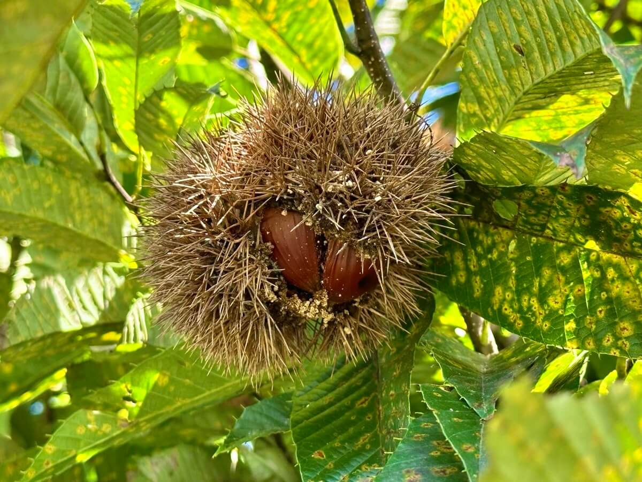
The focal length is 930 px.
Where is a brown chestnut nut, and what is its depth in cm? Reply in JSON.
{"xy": [292, 247], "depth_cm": 23.2}
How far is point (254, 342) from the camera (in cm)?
24.1
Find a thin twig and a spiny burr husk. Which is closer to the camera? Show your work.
Thin twig: pixel (440, 66), depth ≈ 28.1 cm
Spiny burr husk: pixel (296, 227), depth ≈ 23.1 cm
Compare the depths: 23.1 < 28.1
Answer: spiny burr husk
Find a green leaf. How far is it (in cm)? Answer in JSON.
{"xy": [507, 162], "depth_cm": 23.0}
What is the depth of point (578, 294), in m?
0.23
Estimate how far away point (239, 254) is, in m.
0.23
